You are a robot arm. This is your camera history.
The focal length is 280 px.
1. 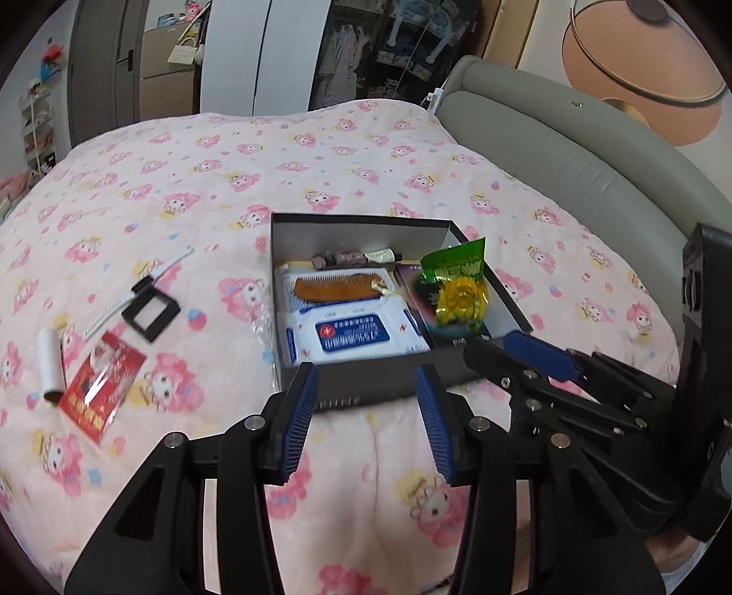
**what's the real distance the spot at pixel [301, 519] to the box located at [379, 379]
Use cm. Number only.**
16.7

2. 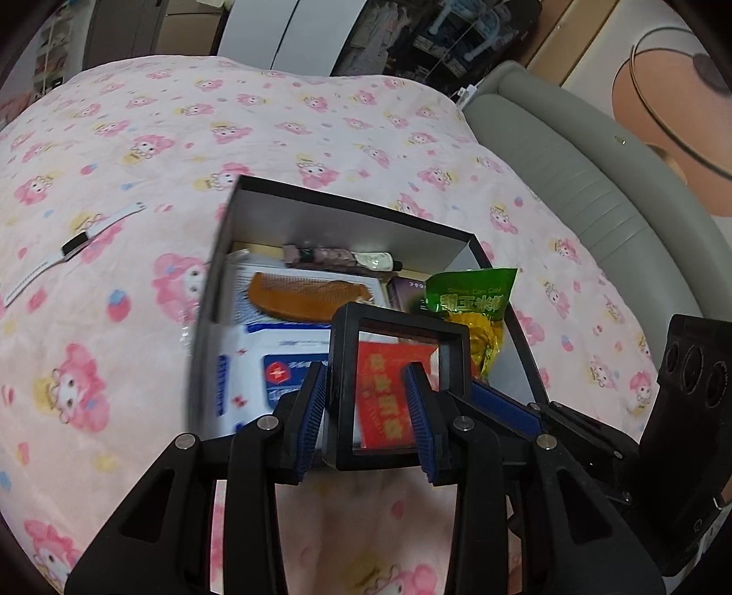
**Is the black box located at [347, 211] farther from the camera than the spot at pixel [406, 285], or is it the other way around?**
spot at pixel [406, 285]

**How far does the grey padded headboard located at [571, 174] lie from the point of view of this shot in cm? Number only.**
66.0

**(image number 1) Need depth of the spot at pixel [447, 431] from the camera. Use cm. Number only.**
7.3

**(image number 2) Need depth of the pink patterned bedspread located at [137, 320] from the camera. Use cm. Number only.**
20.2

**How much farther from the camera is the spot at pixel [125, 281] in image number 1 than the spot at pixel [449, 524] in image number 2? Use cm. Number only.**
13.1

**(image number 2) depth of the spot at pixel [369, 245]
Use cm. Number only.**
33.3

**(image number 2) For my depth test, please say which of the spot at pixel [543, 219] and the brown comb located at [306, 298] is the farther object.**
spot at pixel [543, 219]

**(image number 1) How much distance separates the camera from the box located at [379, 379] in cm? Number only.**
26.9

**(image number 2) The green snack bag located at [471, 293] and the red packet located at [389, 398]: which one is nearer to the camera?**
red packet

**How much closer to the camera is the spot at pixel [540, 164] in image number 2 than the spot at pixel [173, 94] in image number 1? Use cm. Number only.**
46.4

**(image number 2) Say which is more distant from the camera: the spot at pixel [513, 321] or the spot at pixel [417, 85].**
spot at pixel [417, 85]

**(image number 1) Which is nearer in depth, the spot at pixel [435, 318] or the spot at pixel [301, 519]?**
spot at pixel [301, 519]

